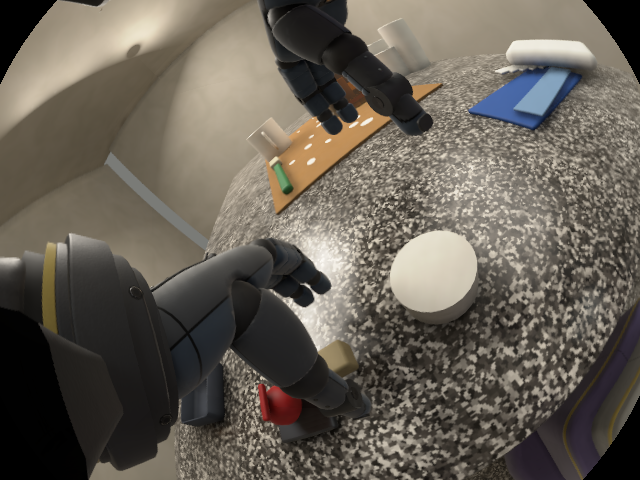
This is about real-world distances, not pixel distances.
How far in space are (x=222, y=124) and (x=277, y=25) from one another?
8.440 feet

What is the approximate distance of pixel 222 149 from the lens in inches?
86.27

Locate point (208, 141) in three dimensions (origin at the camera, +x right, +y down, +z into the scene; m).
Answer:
(-1.302, -1.150, 2.090)

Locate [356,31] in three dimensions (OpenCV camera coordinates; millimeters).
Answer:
(342, -1953, 1311)

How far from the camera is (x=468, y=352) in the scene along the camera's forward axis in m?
0.10

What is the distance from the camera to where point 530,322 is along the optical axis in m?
0.08

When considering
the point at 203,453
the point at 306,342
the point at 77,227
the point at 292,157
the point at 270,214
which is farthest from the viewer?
the point at 77,227

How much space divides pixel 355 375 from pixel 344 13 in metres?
0.26

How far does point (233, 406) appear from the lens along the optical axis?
0.624 feet

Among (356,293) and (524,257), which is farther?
(356,293)

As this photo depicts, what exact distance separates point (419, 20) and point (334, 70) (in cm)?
167.1

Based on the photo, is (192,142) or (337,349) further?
(192,142)

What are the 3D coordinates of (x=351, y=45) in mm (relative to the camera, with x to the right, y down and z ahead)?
(14, -85, 66)

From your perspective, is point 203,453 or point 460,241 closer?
point 460,241

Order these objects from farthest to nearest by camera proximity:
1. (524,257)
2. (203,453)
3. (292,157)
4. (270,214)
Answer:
(292,157), (270,214), (203,453), (524,257)

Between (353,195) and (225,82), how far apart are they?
99.24 inches

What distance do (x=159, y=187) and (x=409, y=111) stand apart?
117.83 inches

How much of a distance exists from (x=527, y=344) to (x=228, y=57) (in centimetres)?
287.6

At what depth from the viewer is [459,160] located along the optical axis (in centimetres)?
21.2

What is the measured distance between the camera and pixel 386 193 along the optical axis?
0.867 feet

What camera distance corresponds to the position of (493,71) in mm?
275

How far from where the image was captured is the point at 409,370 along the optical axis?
12.4 cm

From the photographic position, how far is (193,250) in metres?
2.71
